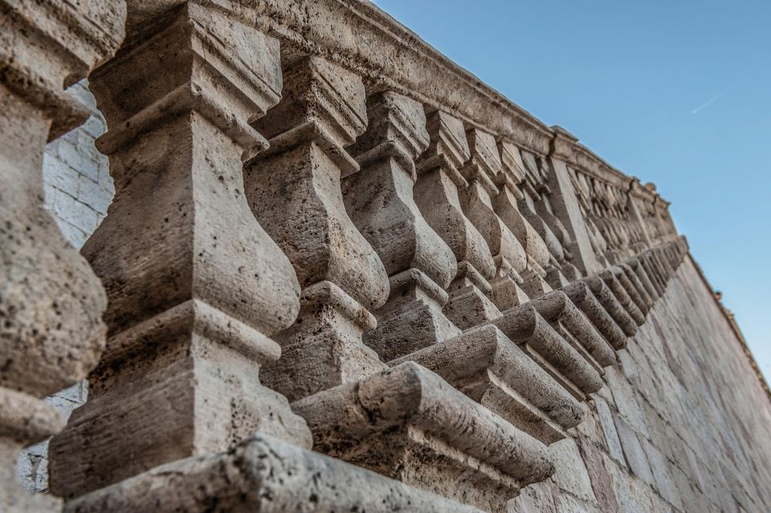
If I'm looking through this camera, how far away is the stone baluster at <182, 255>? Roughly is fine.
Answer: The stone baluster at <182, 255> appears at a camera distance of 164 cm.
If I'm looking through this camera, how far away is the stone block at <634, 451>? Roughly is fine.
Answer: The stone block at <634, 451> appears at a camera distance of 338 cm.
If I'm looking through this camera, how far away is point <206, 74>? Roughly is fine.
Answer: Point <206, 74> appears at a camera distance of 191 cm.
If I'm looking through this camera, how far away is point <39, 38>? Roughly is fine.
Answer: Point <39, 38> appears at a camera distance of 160 cm.
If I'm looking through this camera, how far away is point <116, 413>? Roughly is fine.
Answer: Point <116, 413> appears at a camera distance of 158 cm.
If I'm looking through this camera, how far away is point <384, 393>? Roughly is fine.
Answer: Point <384, 393> appears at a camera distance of 170 cm.
